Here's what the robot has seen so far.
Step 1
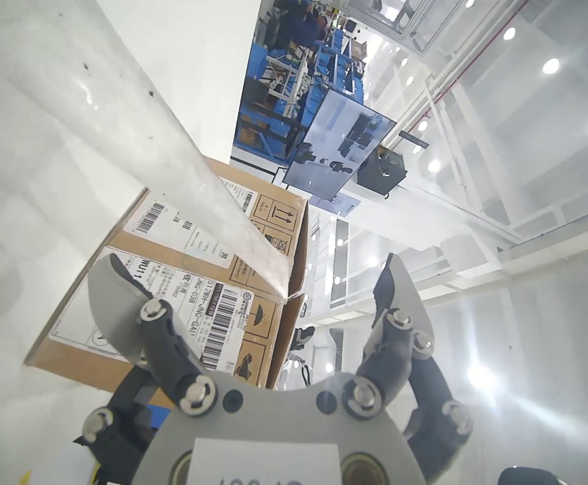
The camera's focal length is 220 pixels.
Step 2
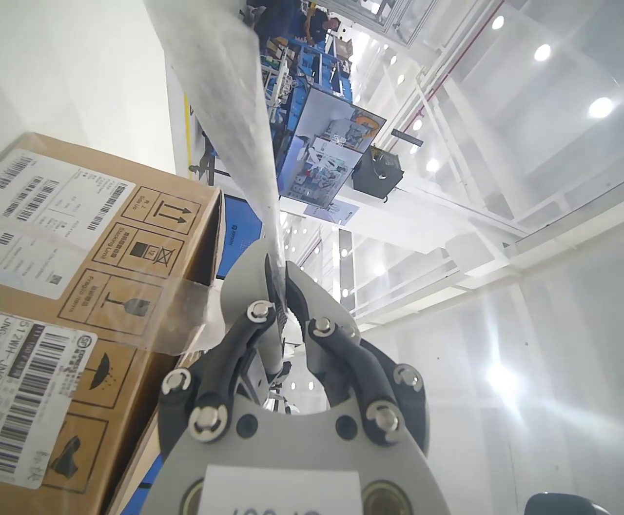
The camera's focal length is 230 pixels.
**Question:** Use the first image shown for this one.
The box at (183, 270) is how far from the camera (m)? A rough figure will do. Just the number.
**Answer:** 0.2

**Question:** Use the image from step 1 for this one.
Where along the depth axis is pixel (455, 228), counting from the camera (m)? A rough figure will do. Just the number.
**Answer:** 4.3

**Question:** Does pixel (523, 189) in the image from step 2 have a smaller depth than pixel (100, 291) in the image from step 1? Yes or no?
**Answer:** No

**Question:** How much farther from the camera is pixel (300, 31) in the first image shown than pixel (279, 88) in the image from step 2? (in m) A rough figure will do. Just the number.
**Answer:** 0.5

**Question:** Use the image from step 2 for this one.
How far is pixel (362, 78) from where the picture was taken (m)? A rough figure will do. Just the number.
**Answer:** 5.6

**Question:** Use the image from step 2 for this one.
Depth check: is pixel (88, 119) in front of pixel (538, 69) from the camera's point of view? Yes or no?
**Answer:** Yes

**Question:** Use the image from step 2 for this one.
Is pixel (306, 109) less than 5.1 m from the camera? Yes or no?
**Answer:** Yes

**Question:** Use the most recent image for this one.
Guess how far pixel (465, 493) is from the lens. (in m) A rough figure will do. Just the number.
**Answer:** 3.4

